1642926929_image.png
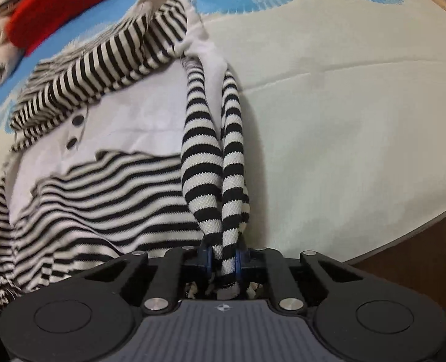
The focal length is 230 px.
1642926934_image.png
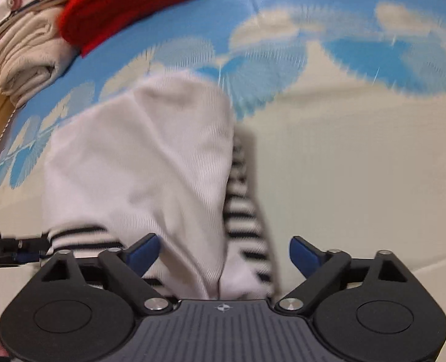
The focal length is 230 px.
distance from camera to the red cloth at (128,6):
542 mm
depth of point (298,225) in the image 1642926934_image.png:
192 mm
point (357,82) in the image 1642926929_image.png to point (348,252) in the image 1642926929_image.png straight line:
191 mm
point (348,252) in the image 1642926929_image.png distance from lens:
161 mm
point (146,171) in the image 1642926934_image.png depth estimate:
157 mm
